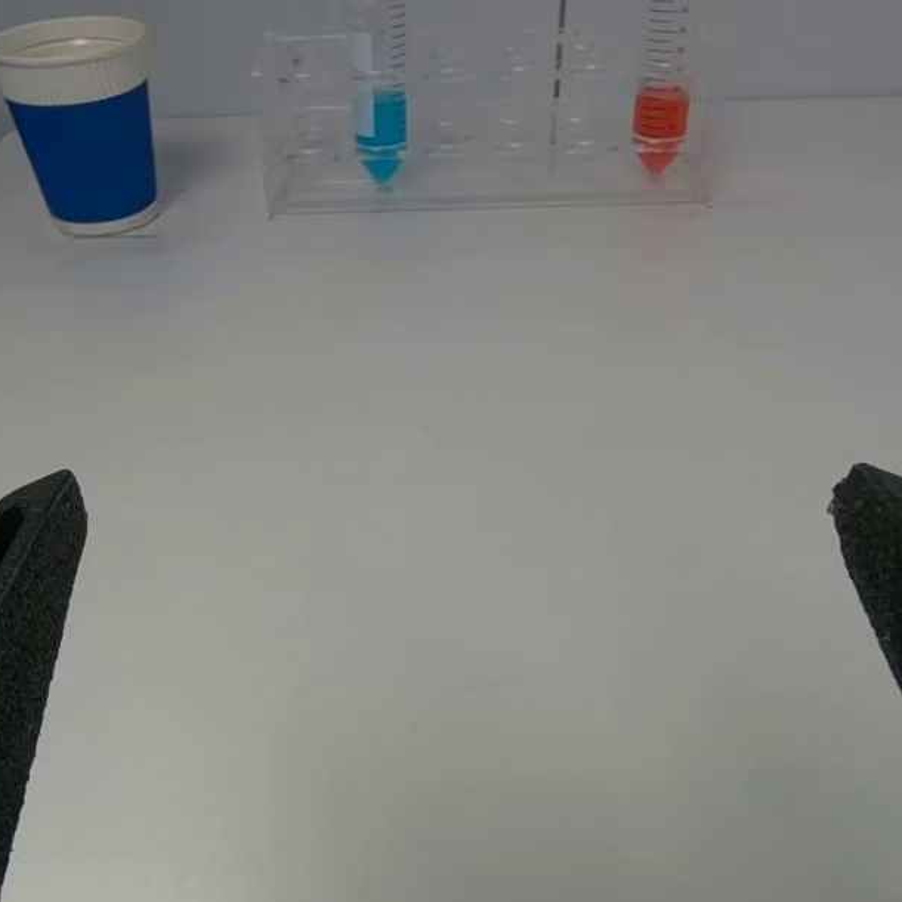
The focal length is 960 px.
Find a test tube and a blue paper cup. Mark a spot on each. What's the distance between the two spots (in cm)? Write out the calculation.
Test tube: pixel (664, 101), depth ≈ 49.6 cm
Blue paper cup: pixel (73, 61), depth ≈ 45.0 cm
Gap across the image ≈ 29.3 cm
Depth gap = 49.6 - 45.0 = 4.6 cm
Distance = sqrt(gap across the image^2 + depth gap^2) = sqrt(29.3^2 + 4.6^2) = 29.7 cm
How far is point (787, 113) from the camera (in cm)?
62.3
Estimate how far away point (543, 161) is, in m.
0.543
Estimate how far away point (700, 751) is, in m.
0.258
